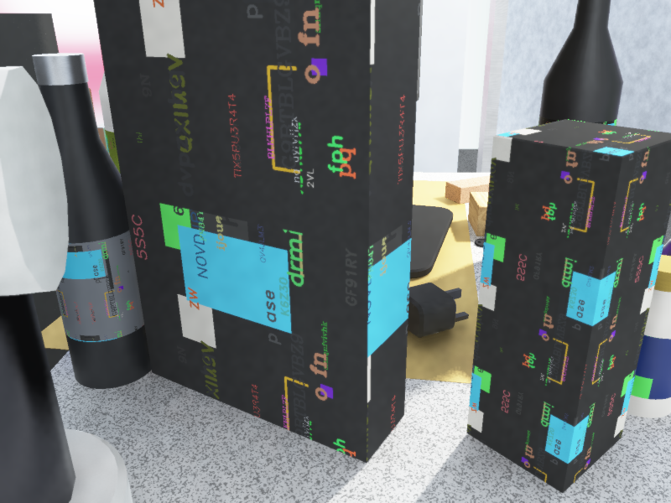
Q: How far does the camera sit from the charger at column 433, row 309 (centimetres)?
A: 47.4cm, roughly.
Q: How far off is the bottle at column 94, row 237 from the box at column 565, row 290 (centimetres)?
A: About 29.2cm.
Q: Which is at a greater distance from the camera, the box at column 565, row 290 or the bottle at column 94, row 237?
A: The bottle, by depth.
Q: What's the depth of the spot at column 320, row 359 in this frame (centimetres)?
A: Depth: 34.1cm.
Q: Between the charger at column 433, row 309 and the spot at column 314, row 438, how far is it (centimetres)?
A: approx 15.8cm
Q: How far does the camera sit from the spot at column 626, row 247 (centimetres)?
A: Somewhere near 28.6cm.
